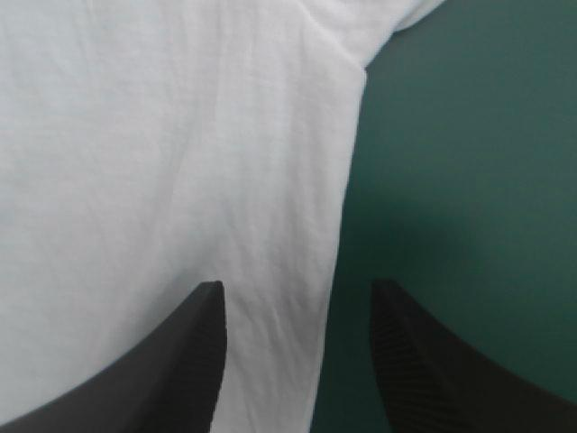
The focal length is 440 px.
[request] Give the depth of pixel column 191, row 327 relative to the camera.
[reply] 9.3 centimeters
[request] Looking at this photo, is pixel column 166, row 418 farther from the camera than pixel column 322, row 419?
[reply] no
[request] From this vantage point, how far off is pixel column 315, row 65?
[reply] 13.0 centimeters
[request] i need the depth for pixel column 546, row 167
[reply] 13.6 centimeters
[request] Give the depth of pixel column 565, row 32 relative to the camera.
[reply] 13.1 centimeters
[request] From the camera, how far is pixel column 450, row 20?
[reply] 13.3 centimeters
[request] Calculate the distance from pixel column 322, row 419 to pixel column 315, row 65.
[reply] 11.5 centimeters
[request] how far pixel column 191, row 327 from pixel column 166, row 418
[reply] 2.2 centimeters
